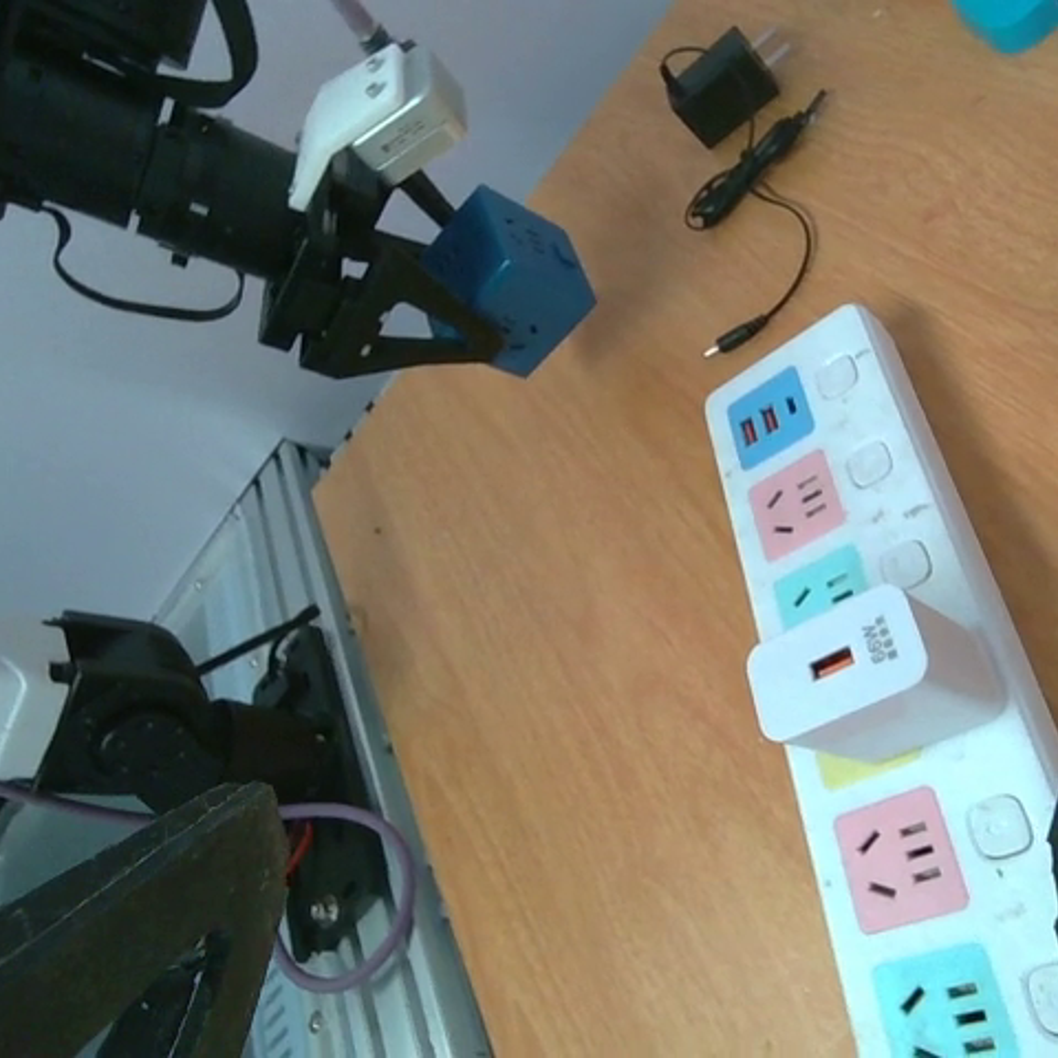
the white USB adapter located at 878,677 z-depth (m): 0.213
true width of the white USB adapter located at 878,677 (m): 0.066
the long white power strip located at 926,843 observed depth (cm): 24.3
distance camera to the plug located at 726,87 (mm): 448
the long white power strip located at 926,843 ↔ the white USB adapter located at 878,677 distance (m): 0.063
